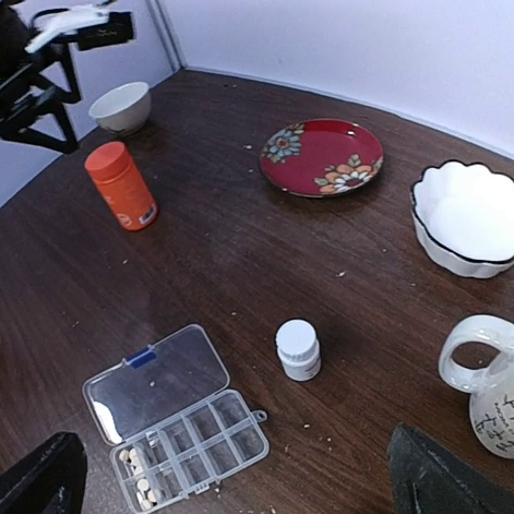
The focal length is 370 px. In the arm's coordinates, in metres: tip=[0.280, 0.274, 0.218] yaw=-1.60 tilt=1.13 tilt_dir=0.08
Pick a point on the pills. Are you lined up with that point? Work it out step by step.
Pills: pixel (136, 473)
Going straight down, the gripper lands at: (299, 494)
Gap right in the picture ≈ -0.138 m
Gap up in the picture ≈ 0.021 m
Picture right, in the arm's axes = (cos(yaw), sin(yaw)) = (cos(-1.60), sin(-1.60)) = (-0.029, -1.000)
Picture up, in the arm's axes = (-sin(yaw), cos(yaw)) = (1.000, -0.029)
Move = gap right · picture right + gap up · picture up = -0.138 · (-0.029, -1.000) + 0.021 · (1.000, -0.029) = (0.025, 0.137) m
Goal = tip + move = (0.280, 0.274) + (0.025, 0.137) = (0.305, 0.411) m
Length of the move = √(0.025² + 0.137²) = 0.139 m
Lined up (within 0.02 m)? 0.139 ≥ 0.02, so no
